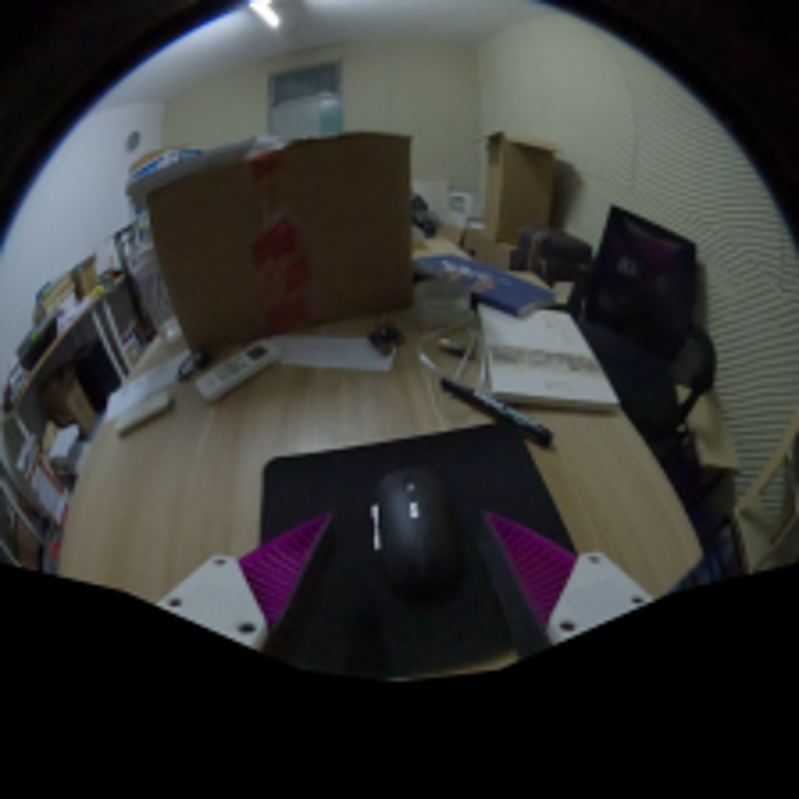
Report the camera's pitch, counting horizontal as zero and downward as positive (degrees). 42
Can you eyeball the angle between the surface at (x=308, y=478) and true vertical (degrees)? 87
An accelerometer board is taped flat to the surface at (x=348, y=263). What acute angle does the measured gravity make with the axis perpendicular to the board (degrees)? 89
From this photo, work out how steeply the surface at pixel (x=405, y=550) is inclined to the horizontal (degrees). 25
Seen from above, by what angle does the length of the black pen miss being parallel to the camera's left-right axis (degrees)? 43
